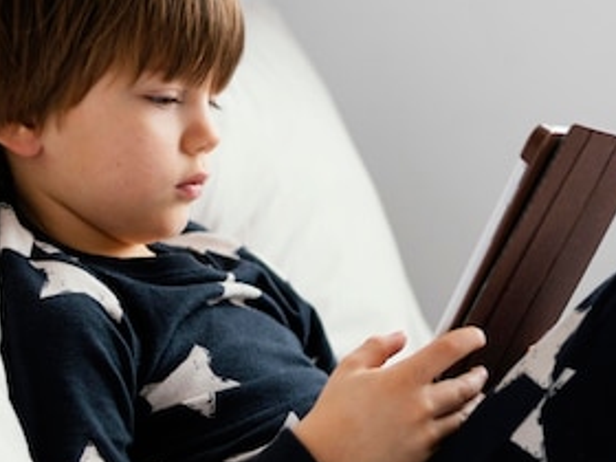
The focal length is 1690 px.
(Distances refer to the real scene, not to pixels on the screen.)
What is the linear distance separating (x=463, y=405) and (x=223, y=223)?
0.50 m

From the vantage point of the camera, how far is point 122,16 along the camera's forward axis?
50.2 inches

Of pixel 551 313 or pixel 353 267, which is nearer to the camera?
pixel 551 313

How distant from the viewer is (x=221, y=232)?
5.19ft

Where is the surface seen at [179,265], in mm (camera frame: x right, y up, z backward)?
(-102, -27, -1351)

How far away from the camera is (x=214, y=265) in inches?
55.9

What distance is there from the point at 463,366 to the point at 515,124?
3.68 feet

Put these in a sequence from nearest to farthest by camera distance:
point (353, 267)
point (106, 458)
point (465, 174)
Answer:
point (106, 458) < point (353, 267) < point (465, 174)

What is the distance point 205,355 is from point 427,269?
1052mm

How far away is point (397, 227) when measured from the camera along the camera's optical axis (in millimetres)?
2320

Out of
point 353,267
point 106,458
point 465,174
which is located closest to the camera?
point 106,458

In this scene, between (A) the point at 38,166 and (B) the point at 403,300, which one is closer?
(A) the point at 38,166

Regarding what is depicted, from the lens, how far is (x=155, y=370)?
1.25 m

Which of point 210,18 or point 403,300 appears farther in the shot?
point 403,300

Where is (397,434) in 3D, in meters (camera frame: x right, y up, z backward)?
(0.06, -0.13, -1.09)

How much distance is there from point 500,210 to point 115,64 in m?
0.32

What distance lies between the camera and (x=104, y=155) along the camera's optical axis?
1294 mm

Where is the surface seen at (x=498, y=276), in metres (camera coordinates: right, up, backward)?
(0.13, -0.03, -1.15)

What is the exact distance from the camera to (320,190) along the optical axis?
172 centimetres

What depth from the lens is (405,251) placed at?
2317mm

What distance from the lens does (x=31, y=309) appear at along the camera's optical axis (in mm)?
1176

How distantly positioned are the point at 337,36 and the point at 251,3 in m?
0.39

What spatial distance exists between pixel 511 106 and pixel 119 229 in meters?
1.02
